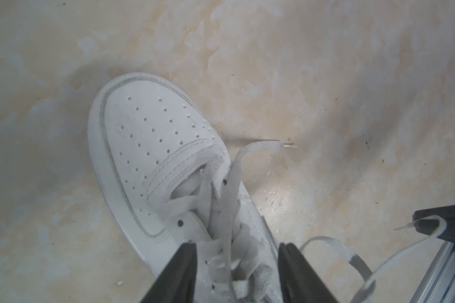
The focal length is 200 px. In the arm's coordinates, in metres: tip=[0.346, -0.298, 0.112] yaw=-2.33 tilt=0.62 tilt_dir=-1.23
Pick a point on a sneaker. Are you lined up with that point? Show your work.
Sneaker: at (176, 196)
Going straight down, the gripper lands at: (224, 237)
Gap right in the picture ≈ -0.024 m
Gap up in the picture ≈ 0.018 m
Picture right, in the arm's axes = (cos(yaw), sin(yaw)) = (cos(-2.33), sin(-2.33)) = (-0.688, -0.725)
Picture up, in the arm's axes = (-sin(yaw), cos(yaw)) = (0.725, -0.688)
Move = gap right × picture right + gap up × picture up = -0.024 × (-0.688, -0.725) + 0.018 × (0.725, -0.688) = (0.030, 0.005) m
Target = tip + move = (0.346, -0.298) + (0.030, 0.005) = (0.376, -0.293) m
Distance to move = √(0.030² + 0.005²) = 0.030 m
Lined up (within 0.02 m)? 0.030 ≥ 0.02, so no
